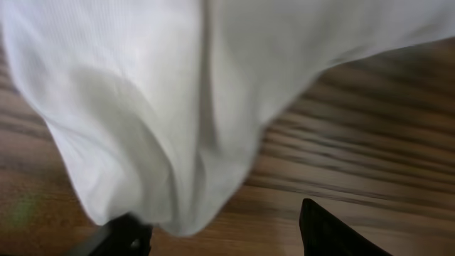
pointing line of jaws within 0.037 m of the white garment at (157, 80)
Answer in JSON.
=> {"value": false}
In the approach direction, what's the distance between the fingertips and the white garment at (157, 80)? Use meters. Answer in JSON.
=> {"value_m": 0.016}
